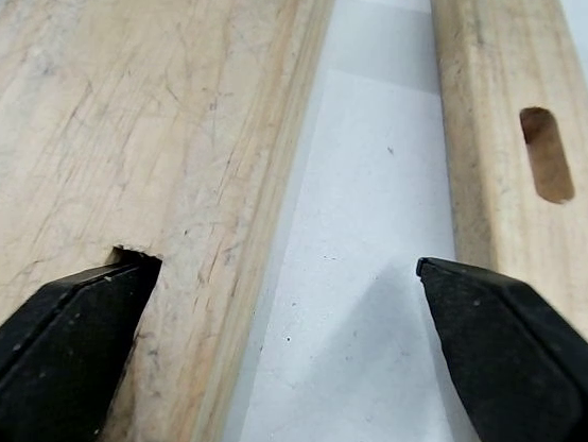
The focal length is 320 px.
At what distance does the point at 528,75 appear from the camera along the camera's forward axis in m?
0.116

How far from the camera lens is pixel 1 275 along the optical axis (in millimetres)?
86

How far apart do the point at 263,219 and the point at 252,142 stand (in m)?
0.024

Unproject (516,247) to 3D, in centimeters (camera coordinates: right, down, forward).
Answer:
(6.2, 0.7, 9.1)

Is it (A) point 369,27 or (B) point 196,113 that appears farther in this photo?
(A) point 369,27

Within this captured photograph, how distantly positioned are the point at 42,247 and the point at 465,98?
0.140 meters

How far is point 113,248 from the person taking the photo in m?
0.088

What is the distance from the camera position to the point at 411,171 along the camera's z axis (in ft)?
0.413

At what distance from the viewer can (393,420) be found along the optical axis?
89 millimetres

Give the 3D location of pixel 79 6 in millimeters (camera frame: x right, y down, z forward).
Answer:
(-83, -83, 130)

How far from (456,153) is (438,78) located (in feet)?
0.145

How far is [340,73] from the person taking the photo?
0.471ft

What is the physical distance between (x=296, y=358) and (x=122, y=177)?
0.076 m

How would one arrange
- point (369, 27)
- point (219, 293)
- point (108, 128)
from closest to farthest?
1. point (219, 293)
2. point (108, 128)
3. point (369, 27)

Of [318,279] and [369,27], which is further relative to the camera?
[369,27]

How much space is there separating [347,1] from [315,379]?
0.163 m

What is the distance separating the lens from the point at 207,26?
4.82 inches

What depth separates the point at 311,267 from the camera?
110mm

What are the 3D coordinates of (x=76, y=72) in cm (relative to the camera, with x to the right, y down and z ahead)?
(-7.6, -5.1, 11.6)

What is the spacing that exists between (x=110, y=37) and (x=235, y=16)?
46 mm

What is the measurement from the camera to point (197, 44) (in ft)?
0.391

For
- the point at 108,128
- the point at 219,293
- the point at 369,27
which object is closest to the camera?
the point at 219,293
